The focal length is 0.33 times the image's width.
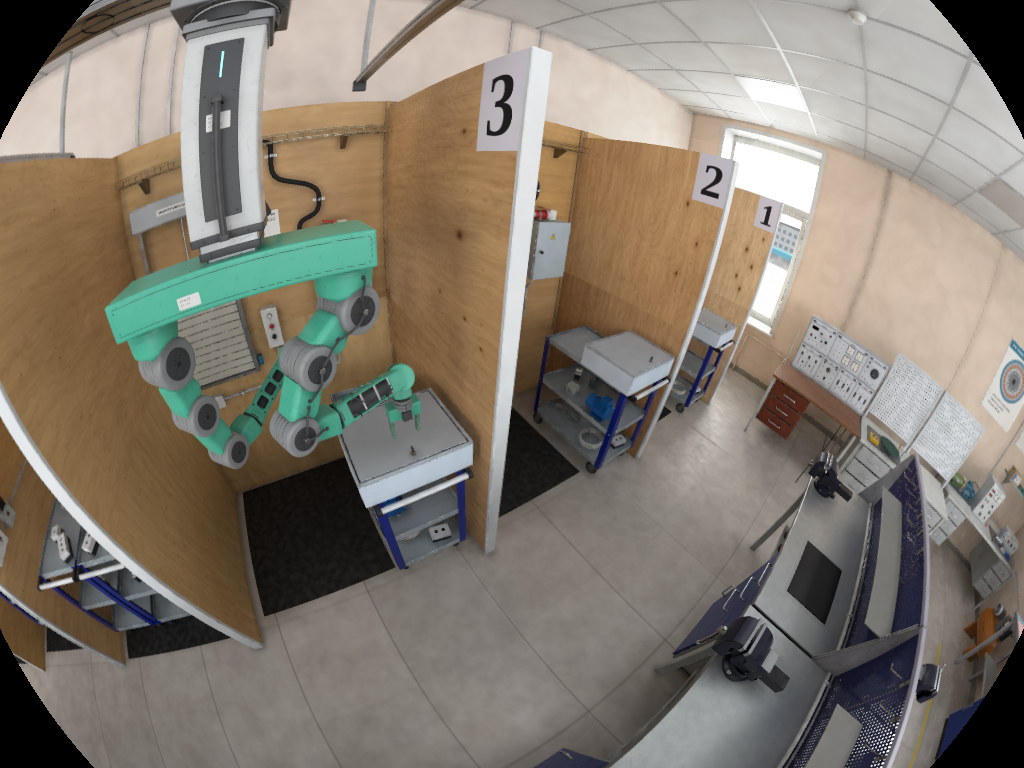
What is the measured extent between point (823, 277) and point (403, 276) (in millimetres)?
4305

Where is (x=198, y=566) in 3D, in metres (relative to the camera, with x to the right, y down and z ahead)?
(-1.426, 0.830, 0.924)

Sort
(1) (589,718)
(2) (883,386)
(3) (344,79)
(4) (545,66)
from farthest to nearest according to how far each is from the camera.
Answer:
(2) (883,386) > (3) (344,79) > (1) (589,718) > (4) (545,66)

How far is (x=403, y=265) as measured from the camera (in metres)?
1.600

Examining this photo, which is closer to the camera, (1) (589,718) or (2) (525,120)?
(2) (525,120)

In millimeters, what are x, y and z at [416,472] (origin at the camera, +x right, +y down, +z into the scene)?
(-353, 327, 1202)

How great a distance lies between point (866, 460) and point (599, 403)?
8.832 feet

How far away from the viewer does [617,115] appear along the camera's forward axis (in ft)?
8.568

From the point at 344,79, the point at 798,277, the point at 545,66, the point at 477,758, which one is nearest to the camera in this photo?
the point at 545,66

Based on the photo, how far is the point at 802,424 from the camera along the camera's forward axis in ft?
10.320

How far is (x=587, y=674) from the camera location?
4.191 ft

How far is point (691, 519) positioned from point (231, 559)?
3.024 m

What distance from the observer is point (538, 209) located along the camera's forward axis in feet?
7.230

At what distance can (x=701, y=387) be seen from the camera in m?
3.305

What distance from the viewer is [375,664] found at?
3.986ft

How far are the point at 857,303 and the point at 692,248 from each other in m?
2.880

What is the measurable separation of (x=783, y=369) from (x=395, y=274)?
350.9 centimetres

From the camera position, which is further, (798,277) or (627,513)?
(798,277)

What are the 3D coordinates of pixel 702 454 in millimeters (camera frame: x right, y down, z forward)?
(1692, 626, 2674)

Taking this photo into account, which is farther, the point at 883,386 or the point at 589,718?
the point at 883,386

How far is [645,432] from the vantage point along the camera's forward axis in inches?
95.81

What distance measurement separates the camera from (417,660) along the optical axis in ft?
4.195

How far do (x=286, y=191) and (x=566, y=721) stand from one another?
292.8cm
